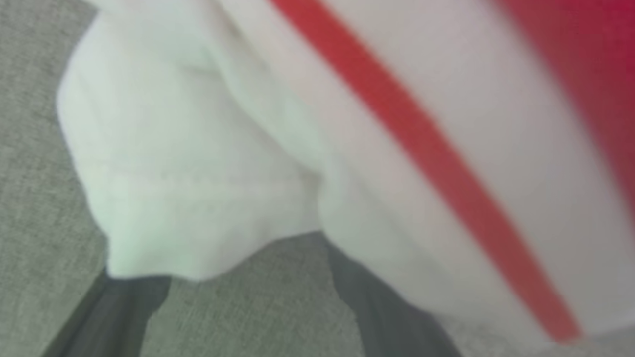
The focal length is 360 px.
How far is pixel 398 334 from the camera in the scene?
64 mm

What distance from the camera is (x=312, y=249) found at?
91mm

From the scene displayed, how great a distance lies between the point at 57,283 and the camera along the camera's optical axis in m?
0.090

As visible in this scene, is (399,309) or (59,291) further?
(59,291)

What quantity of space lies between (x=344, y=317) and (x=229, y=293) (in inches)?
1.19

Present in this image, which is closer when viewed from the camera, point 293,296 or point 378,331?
point 378,331

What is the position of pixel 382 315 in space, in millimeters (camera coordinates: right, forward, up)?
(12, 68, -25)

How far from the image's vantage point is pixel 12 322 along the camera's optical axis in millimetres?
92

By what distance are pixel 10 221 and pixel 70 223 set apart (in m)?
0.018

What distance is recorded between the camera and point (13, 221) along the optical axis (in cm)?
8.6

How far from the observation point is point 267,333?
9.6 centimetres

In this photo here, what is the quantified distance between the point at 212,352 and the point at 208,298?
16mm

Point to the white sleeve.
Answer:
(181, 197)

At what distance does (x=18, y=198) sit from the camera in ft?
0.279

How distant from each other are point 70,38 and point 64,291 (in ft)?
0.219

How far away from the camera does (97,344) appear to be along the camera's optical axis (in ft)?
0.189

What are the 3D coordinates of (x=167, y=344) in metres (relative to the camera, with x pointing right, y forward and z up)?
(-0.041, 0.095, -0.046)
